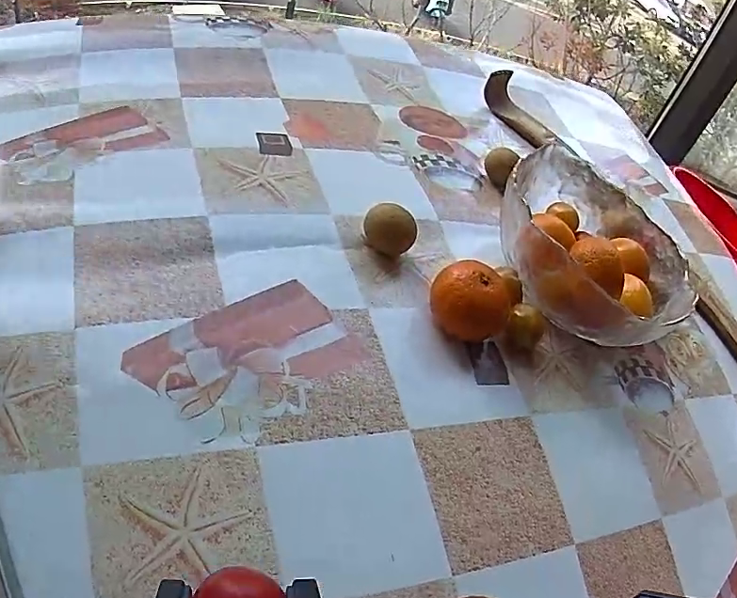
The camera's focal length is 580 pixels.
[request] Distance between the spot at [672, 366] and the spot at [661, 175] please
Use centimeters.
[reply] approx. 25.7 centimeters
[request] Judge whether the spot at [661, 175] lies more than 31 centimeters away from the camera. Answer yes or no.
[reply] yes
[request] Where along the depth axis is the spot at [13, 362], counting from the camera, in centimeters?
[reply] approx. 20.2 centimeters
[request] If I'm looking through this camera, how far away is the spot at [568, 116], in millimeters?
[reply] approx. 512 millimeters
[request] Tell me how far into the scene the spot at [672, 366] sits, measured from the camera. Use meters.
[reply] approx. 0.336 meters
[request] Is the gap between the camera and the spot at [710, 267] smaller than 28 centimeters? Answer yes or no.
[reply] no
